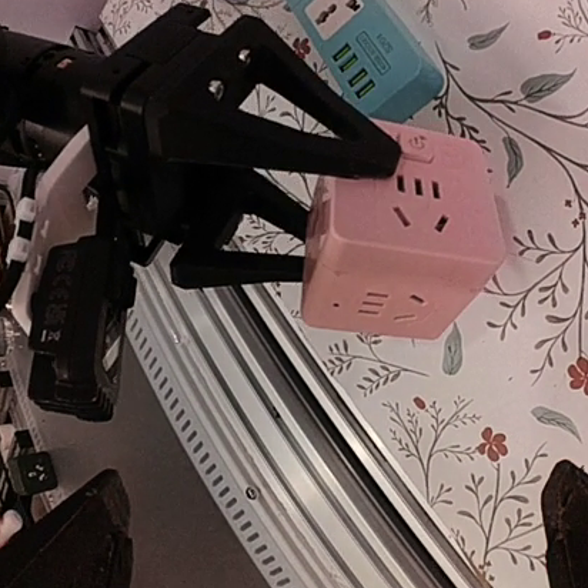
Suppose we store range-from-camera for the blue power strip and the pink cube-shaped socket block at <406, 246>. Which gets the maximum of the two ranges, the pink cube-shaped socket block at <406, 246> or the blue power strip?
the blue power strip
If the pink cube-shaped socket block at <406, 246> and the blue power strip were lined up directly in front of the lens without changing how far each is from it, which would be at least partly hidden, the pink cube-shaped socket block at <406, 246> or the blue power strip?
the blue power strip
